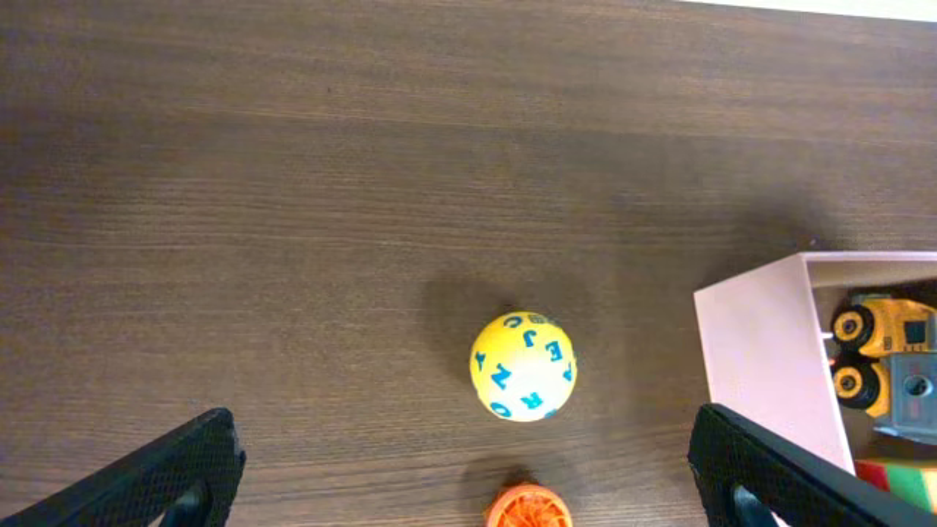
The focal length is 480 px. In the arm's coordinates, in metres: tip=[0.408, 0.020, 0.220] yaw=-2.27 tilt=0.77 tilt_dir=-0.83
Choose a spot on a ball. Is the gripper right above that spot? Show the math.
Ball: pixel (521, 363)
Going straight down, the gripper lands at: (426, 419)
Offset right in the image ≈ 0.050 m
Offset up in the image ≈ 0.032 m
Image right, in the arm's axes = (cos(yaw), sin(yaw)) = (cos(-2.27), sin(-2.27)) = (-0.644, -0.765)
Image up, in the arm's axes = (-sin(yaw), cos(yaw)) = (0.765, -0.644)
Move = offset right · image right + offset up · image up = 0.050 · (-0.644, -0.765) + 0.032 · (0.765, -0.644) = (-0.008, -0.059) m
Target = tip + move = (0.408, 0.020) + (-0.008, -0.059) = (0.400, -0.039) m
Length of the move = √((-0.008)² + (-0.059)²) = 0.060 m
Lined up (within 0.02 m)? 0.060 ≥ 0.02, so no
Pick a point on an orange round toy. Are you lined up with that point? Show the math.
Orange round toy: pixel (529, 505)
Going straight down, the gripper lands at: (426, 419)
Offset right in the image ≈ 0.063 m
Offset up in the image ≈ -0.049 m
Image right, in the arm's axes = (cos(yaw), sin(yaw)) = (cos(-2.27), sin(-2.27)) = (-0.644, -0.765)
Image up, in the arm's axes = (-sin(yaw), cos(yaw)) = (0.765, -0.644)
Move = offset right · image right + offset up · image up = 0.063 · (-0.644, -0.765) + (-0.049) · (0.765, -0.644) = (-0.078, -0.017) m
Target = tip + move = (0.408, 0.020) + (-0.078, -0.017) = (0.330, 0.003) m
Length of the move = √((-0.078)² + (-0.017)²) = 0.080 m
Lined up (within 0.02 m)? 0.080 ≥ 0.02, so no
